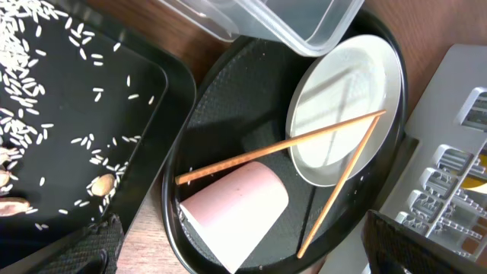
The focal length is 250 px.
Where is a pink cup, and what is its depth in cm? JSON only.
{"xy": [232, 211], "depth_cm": 20.3}
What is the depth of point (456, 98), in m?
0.381
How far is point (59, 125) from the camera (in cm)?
17.1
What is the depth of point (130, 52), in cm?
17.8
